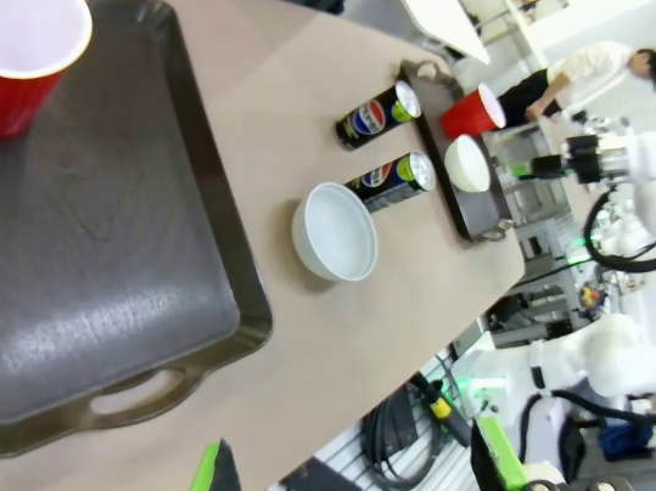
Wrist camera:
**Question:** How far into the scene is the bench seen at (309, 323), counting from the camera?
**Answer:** 0.488 meters

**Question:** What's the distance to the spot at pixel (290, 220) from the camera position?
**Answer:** 0.505 meters

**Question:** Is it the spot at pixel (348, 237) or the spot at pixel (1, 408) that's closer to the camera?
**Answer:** the spot at pixel (1, 408)

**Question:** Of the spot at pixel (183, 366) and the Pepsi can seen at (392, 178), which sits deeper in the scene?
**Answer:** the Pepsi can seen at (392, 178)

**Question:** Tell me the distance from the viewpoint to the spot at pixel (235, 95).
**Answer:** 0.496 meters

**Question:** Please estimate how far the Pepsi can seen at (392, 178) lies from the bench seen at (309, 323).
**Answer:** 0.195 meters

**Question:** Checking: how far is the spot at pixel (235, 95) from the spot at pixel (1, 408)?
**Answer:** 0.409 meters

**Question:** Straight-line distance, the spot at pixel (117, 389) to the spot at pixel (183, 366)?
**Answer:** 0.063 meters

